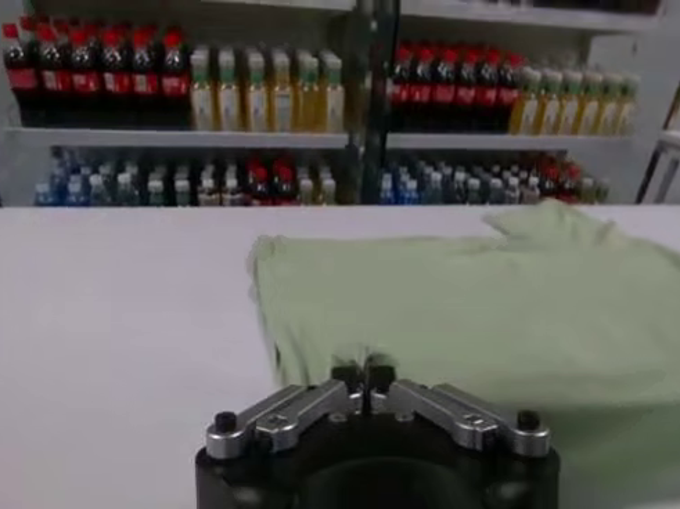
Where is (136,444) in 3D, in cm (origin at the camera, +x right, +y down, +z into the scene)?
(-13.4, 12.5, 29.5)

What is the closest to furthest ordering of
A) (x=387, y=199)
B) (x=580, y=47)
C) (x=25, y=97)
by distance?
(x=25, y=97)
(x=387, y=199)
(x=580, y=47)

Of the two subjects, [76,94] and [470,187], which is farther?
[470,187]

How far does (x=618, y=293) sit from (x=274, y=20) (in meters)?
1.309

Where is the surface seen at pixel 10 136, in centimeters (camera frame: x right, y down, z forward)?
(-84.6, -30.3, 115.5)

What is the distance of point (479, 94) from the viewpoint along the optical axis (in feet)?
4.559

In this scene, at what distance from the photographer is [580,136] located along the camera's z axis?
151.3 cm

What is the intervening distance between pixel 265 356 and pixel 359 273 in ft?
0.524

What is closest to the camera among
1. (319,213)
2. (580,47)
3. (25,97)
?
(319,213)

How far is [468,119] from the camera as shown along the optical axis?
4.715 feet

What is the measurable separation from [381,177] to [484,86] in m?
0.428

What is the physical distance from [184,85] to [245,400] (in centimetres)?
109.1

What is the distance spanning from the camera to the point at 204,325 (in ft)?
1.333

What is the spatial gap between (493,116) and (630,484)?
1.330 metres

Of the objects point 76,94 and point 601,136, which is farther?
point 601,136

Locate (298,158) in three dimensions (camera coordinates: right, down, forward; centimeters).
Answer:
(-14.0, -32.1, 153.5)

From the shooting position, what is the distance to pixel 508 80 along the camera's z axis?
1396 millimetres

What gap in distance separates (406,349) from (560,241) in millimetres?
343

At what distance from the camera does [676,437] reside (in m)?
0.310

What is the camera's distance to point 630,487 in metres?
0.290

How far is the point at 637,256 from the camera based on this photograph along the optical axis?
0.585m

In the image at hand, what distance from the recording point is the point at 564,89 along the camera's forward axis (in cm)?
145.4

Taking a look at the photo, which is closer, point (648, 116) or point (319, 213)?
point (319, 213)
